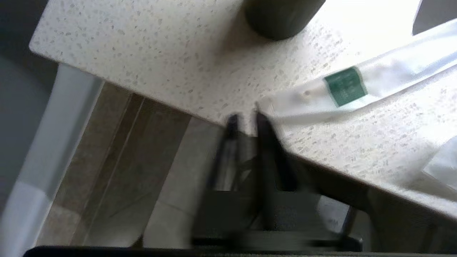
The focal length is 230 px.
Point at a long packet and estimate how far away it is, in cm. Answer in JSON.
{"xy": [356, 89], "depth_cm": 18.8}
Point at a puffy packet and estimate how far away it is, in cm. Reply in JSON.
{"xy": [442, 167], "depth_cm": 17.5}
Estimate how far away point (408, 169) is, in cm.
19.4
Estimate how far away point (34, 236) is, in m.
0.456
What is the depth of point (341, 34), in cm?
20.6
